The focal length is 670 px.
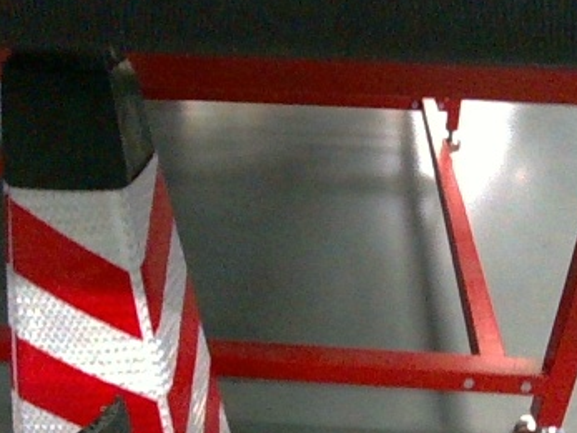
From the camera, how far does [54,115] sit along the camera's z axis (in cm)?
53.9

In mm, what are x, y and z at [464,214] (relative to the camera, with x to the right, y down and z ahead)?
(366, -3, 1376)

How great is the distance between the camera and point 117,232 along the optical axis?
1.837 ft

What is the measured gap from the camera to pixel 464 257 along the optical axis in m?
1.213

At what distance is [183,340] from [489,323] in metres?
0.549

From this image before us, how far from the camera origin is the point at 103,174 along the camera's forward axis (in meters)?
0.550

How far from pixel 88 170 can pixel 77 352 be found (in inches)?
6.60

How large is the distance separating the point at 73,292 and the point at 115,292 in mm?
36

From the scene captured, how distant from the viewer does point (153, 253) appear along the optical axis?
61.1cm

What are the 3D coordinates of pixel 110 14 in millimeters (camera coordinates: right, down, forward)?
(-39, -44, 153)

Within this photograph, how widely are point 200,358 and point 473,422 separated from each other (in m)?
0.513

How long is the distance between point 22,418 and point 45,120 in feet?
0.942

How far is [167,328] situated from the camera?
0.628 m

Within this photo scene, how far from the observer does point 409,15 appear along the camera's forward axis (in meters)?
0.145

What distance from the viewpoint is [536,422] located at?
3.137ft

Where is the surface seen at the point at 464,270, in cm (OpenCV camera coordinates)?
(31.4, 9.8, 117.1)

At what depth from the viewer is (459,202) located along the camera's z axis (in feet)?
4.684

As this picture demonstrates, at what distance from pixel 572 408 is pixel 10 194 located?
35.88 inches
